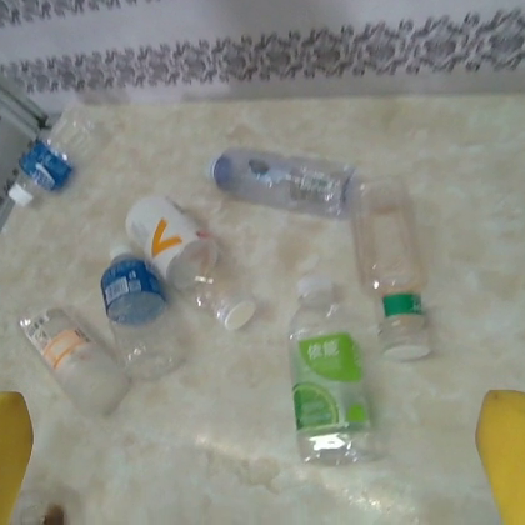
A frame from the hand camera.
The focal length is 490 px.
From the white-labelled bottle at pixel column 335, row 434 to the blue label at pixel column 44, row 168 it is 53.4 centimeters.
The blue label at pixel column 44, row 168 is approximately 6.8 centimeters in width.
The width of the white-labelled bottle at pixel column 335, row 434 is 6.0 centimeters.
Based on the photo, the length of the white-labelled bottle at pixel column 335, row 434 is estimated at 16.9 centimeters.
